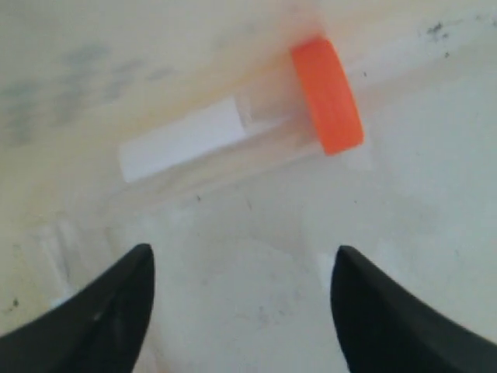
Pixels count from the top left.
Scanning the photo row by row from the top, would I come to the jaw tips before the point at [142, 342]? yes
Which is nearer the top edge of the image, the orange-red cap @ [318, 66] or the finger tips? the orange-red cap @ [318, 66]
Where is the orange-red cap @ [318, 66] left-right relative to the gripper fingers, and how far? right: 0.8 inches
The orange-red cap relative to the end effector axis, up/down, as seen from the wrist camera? up: 2.4 inches
